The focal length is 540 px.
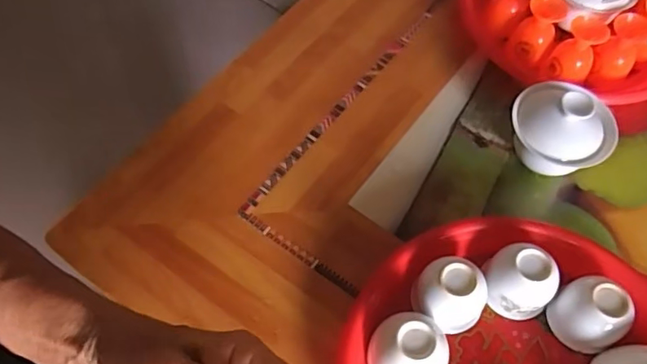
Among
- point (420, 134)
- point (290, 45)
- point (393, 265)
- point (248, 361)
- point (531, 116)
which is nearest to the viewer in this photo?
point (248, 361)

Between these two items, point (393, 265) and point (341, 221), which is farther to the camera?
point (341, 221)

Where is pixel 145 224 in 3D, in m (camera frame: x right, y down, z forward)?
(-0.147, 0.035, 0.444)

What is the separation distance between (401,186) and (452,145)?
0.215ft

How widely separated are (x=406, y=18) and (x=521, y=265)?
0.984 feet

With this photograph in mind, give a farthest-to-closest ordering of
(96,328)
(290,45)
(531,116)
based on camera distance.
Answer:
1. (290,45)
2. (531,116)
3. (96,328)

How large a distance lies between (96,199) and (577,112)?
395 millimetres

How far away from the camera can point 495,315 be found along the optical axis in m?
0.413

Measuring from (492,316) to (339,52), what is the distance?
29.4cm

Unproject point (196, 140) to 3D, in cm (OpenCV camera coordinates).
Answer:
(-11.5, -3.7, 49.1)

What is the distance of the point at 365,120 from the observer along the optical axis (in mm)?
511

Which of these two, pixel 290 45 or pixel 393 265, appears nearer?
pixel 393 265

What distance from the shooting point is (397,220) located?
0.456 meters

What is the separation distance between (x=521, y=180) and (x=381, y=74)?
6.57 inches

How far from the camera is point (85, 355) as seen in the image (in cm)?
27.1

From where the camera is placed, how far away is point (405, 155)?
48.7 centimetres

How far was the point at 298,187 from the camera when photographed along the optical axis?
1.531 feet

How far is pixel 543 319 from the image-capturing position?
412 millimetres

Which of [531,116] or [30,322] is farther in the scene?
[531,116]

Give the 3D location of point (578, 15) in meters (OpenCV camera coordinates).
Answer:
(0.236, -0.154, 0.512)

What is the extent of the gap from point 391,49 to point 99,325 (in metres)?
0.395

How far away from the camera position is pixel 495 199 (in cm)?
47.1

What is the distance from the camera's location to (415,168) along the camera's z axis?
479 mm
